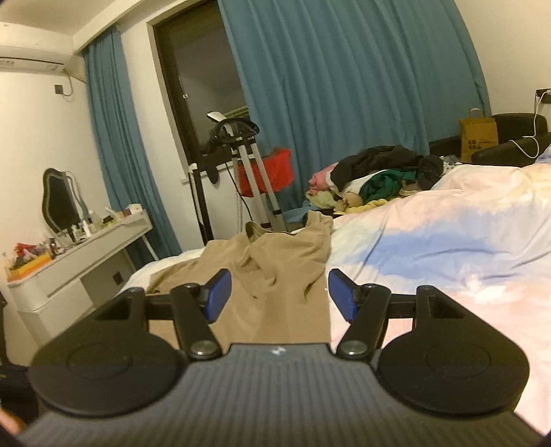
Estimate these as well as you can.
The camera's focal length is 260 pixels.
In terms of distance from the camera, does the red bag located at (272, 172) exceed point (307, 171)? no
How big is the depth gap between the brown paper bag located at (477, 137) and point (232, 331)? 0.81 meters
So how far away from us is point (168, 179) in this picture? 1.90 meters
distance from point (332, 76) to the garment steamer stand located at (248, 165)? 0.89 meters
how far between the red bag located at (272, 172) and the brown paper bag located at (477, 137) 1.29 meters
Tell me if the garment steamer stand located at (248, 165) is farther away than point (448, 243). yes
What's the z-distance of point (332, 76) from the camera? 1.48 meters
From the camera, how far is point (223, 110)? 1.83 meters
